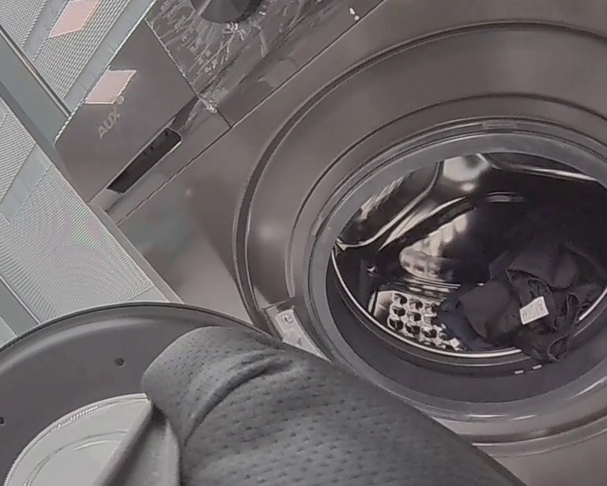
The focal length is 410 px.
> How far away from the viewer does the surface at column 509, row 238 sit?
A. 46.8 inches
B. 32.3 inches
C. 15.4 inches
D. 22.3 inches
D
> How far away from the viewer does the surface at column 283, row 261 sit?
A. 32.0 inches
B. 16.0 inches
B
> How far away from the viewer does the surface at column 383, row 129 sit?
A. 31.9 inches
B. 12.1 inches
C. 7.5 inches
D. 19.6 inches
B
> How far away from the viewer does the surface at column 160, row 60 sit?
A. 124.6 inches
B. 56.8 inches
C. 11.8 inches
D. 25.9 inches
C
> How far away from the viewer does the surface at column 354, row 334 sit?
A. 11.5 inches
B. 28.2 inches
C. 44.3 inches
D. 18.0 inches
D
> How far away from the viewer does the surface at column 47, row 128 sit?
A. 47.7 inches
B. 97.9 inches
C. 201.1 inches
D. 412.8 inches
A
